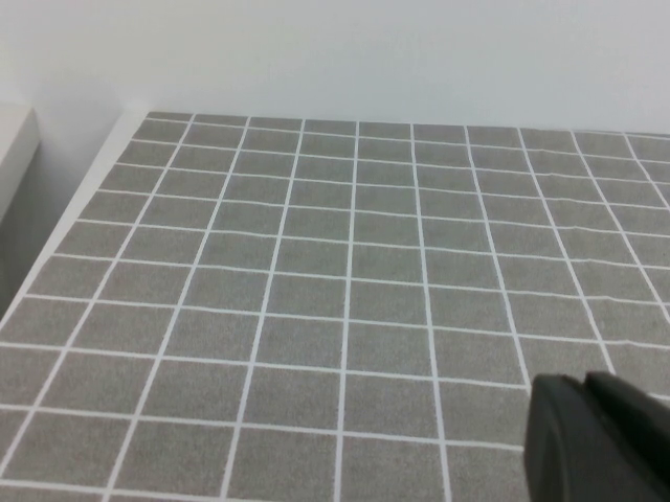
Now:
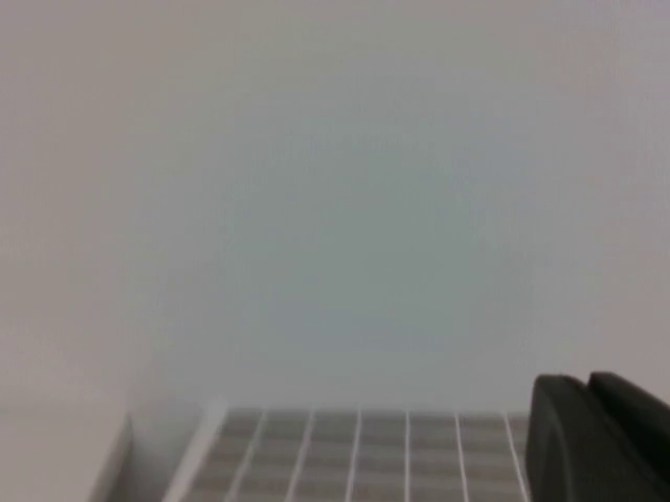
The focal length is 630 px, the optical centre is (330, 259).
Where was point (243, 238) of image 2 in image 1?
out of view
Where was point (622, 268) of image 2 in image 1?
out of view
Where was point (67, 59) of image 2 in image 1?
out of view
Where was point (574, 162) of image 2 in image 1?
out of view
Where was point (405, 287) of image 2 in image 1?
out of view
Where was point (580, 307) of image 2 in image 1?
out of view
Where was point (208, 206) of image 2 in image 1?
out of view
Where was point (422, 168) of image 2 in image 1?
out of view
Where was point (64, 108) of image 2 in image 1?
out of view
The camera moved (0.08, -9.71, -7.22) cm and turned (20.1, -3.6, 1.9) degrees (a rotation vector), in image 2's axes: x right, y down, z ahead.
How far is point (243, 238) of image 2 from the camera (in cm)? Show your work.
In image 1: out of view, so can't triangulate
Estimated depth ~ 52.0 cm
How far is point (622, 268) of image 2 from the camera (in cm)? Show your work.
In image 1: out of view, so can't triangulate
Estimated depth ~ 50.5 cm
